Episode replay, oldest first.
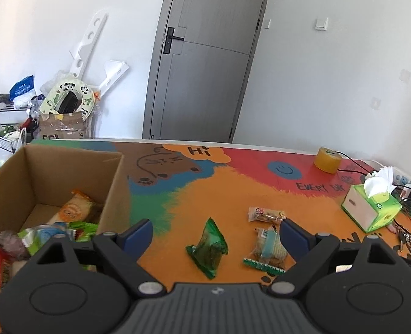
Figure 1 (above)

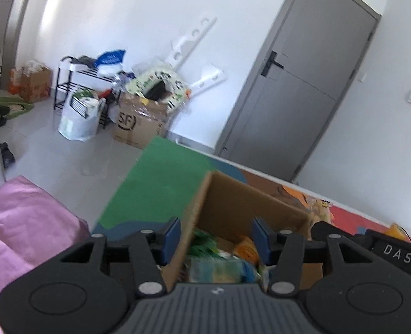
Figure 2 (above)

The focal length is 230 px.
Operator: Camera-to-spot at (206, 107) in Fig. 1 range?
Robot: around 190.9cm
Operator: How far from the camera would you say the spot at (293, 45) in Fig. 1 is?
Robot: around 123.2cm
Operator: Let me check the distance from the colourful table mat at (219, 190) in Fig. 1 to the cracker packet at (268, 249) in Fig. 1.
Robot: around 16.0cm
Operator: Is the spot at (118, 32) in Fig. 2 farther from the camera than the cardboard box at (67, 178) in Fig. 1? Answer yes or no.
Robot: yes
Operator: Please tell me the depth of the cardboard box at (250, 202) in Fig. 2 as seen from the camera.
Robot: around 27.4cm
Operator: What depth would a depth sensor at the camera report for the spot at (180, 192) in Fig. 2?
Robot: around 37.1cm
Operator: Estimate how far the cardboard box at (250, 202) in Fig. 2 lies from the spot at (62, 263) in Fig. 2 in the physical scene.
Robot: around 23.5cm
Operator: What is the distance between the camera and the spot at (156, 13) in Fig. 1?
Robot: around 139.2cm
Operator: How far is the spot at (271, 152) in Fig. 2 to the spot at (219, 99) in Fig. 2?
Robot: around 67.7cm
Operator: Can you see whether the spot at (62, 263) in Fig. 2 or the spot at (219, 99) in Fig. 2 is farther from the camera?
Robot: the spot at (219, 99) in Fig. 2
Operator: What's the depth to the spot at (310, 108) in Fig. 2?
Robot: around 173.0cm
